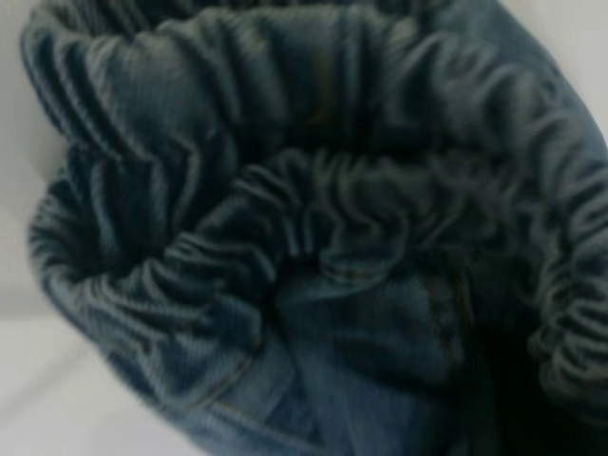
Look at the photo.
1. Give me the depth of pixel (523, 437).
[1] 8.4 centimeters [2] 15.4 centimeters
1
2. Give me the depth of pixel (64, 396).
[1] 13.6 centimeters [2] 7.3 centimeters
1
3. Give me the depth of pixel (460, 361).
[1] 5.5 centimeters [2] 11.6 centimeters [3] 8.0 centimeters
2
